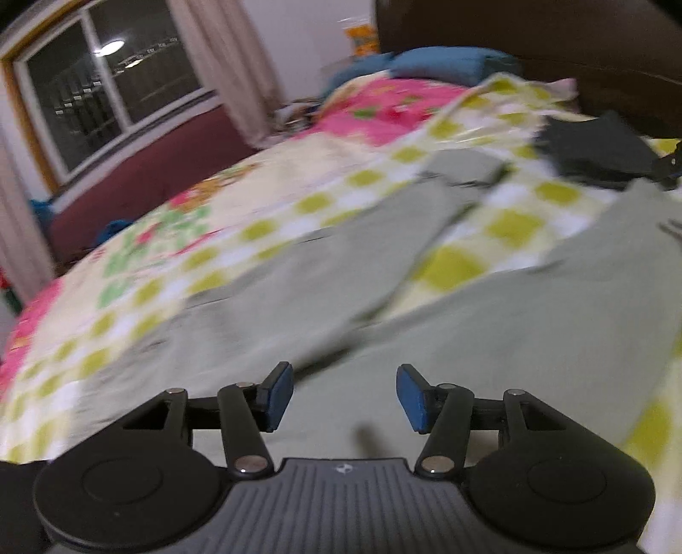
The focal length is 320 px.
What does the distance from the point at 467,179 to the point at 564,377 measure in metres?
0.34

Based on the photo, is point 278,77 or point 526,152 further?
point 278,77

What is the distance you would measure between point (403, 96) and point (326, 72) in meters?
1.62

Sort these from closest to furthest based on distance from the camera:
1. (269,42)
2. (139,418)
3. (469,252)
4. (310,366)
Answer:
1. (139,418)
2. (310,366)
3. (469,252)
4. (269,42)

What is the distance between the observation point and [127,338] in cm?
38.6

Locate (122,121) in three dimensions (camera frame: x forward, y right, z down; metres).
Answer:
(1.608, -1.571, -1.236)

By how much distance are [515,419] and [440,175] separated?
0.46 m

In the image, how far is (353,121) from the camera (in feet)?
2.54

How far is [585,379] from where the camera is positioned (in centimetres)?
16.2

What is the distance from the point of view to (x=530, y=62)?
57.8 centimetres

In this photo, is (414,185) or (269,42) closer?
(414,185)

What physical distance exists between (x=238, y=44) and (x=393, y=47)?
1.17 metres

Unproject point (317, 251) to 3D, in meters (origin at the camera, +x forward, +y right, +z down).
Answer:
(0.395, -0.032, -0.054)

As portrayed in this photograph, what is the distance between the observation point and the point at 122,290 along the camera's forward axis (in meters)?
0.53

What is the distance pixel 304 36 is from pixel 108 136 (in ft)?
5.19

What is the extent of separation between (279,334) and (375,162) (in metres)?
0.45

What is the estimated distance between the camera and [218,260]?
46.8cm

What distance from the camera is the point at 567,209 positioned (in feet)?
0.98

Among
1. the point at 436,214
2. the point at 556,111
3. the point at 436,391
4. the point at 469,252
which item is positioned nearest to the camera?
the point at 436,391

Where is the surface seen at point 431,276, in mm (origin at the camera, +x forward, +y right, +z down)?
(286, 82, -17)

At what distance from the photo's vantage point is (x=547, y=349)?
0.19 meters

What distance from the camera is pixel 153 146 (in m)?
1.64

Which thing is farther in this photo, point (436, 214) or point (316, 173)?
point (316, 173)
